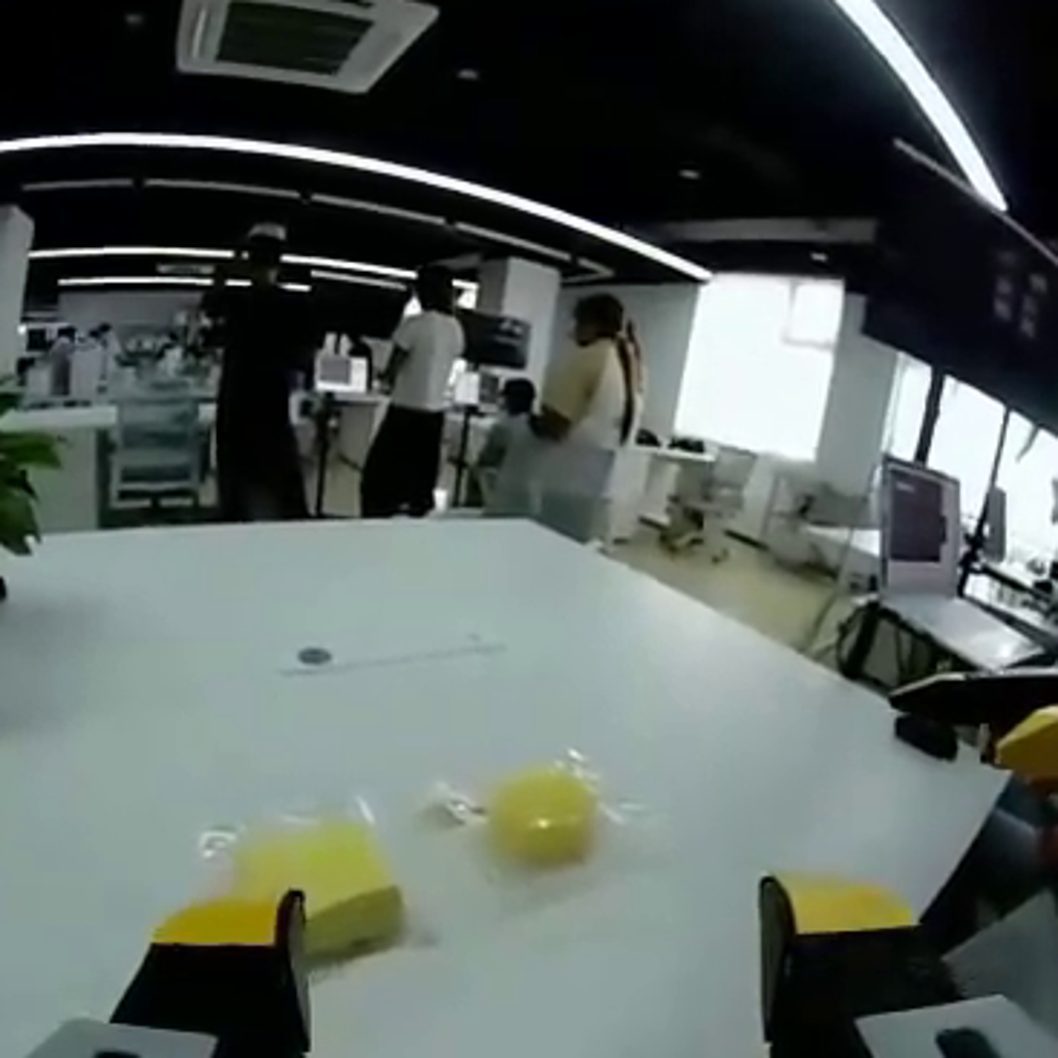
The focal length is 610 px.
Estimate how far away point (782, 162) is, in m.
2.88
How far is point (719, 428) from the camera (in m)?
5.40
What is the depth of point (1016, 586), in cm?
140.0
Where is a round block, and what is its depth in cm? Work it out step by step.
Position in the image: (543, 814)
Edge pixels: (485, 815), (598, 815)
Apparent size = 598 - 485 = 113 px
Physical size ≈ 8.6 cm
Depth = focal length × physical size / apparent size = 610 × 8.6 / 113 = 46.4 cm
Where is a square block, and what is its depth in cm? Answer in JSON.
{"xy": [321, 872], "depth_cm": 33.1}
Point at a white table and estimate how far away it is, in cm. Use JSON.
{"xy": [30, 782], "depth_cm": 36.4}
